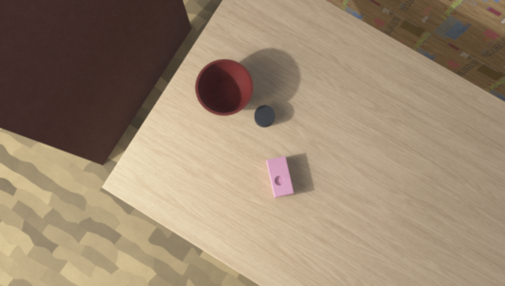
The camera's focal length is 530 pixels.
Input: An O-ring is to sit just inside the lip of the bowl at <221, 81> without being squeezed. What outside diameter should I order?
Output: roughly 0.09 meters
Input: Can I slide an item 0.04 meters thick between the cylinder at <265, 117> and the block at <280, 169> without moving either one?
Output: yes
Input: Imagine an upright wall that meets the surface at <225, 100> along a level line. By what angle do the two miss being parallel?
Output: roughly 90°
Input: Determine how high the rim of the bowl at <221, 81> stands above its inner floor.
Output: roughly 0.05 meters
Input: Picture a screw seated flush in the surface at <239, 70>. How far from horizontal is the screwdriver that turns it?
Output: roughly 18°
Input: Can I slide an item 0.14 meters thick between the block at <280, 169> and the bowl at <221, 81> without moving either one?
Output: no
